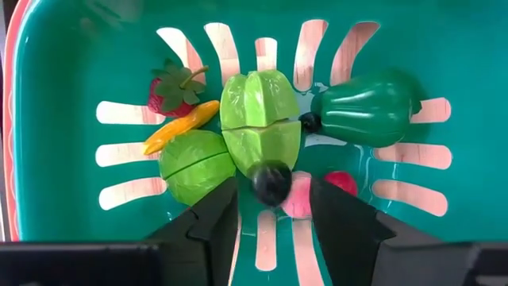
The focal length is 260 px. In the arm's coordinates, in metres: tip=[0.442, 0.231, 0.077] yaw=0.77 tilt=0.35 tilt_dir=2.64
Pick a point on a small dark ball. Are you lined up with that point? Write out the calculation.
Small dark ball: pixel (271, 182)
Going straight down, the gripper lands at: (279, 185)
Error right in the picture ~ -0.004 m
Error up in the picture ~ 0.001 m
Picture right, in the arm's axes = (cos(yaw), sin(yaw)) = (cos(0.77), sin(0.77)) = (0.718, 0.696)
Picture up, in the arm's axes = (-sin(yaw), cos(yaw)) = (-0.696, 0.718)
Move = error right * picture right + error up * picture up = -0.004 * (0.718, 0.696) + 0.001 * (-0.696, 0.718) = (-0.004, -0.002) m
Goal = tip + move = (0.442, 0.231) + (-0.004, -0.002) = (0.438, 0.229) m
Distance to move = sqrt((-0.004)**2 + (-0.002)**2) = 0.004 m
Lined up (within 0.02 m)? 0.004 < 0.02, so yes
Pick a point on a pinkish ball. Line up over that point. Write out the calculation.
Pinkish ball: pixel (299, 197)
Going straight down, the gripper lands at: (279, 185)
Error right in the picture ~ 0.011 m
Error up in the picture ~ -0.010 m
Picture right, in the arm's axes = (cos(yaw), sin(yaw)) = (cos(0.77), sin(0.77)) = (0.718, 0.696)
Picture up, in the arm's axes = (-sin(yaw), cos(yaw)) = (-0.696, 0.718)
Move = error right * picture right + error up * picture up = 0.011 * (0.718, 0.696) + (-0.010) * (-0.696, 0.718) = (0.015, 0.000) m
Goal = tip + move = (0.442, 0.231) + (0.015, 0.000) = (0.457, 0.231) m
Distance to move = sqrt(0.015**2 + 0.000**2) = 0.015 m
Lined up before the move (within 0.02 m)? 0.015 < 0.02, so yes
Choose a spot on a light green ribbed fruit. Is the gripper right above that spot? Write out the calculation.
Light green ribbed fruit: pixel (262, 119)
Going straight down, the gripper lands at: (279, 185)
Error right in the picture ~ -0.010 m
Error up in the picture ~ 0.032 m
Picture right, in the arm's axes = (cos(yaw), sin(yaw)) = (cos(0.77), sin(0.77)) = (0.718, 0.696)
Picture up, in the arm's axes = (-sin(yaw), cos(yaw)) = (-0.696, 0.718)
Move = error right * picture right + error up * picture up = -0.010 * (0.718, 0.696) + 0.032 * (-0.696, 0.718) = (-0.029, 0.016) m
Goal = tip + move = (0.442, 0.231) + (-0.029, 0.016) = (0.413, 0.247) m
Distance to move = sqrt((-0.029)**2 + 0.016**2) = 0.033 m
Lined up (within 0.02 m)? 0.033 >= 0.02, so no
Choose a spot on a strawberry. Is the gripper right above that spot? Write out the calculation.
Strawberry: pixel (171, 90)
Going straight down, the gripper lands at: (279, 185)
Error right in the picture ~ -0.073 m
Error up in the picture ~ 0.054 m
Picture right, in the arm's axes = (cos(yaw), sin(yaw)) = (cos(0.77), sin(0.77)) = (0.718, 0.696)
Picture up, in the arm's axes = (-sin(yaw), cos(yaw)) = (-0.696, 0.718)
Move = error right * picture right + error up * picture up = -0.073 * (0.718, 0.696) + 0.054 * (-0.696, 0.718) = (-0.090, -0.012) m
Goal = tip + move = (0.442, 0.231) + (-0.090, -0.012) = (0.352, 0.219) m
Distance to move = sqrt((-0.090)**2 + (-0.012)**2) = 0.091 m
Lined up (within 0.02 m)? 0.091 >= 0.02, so no
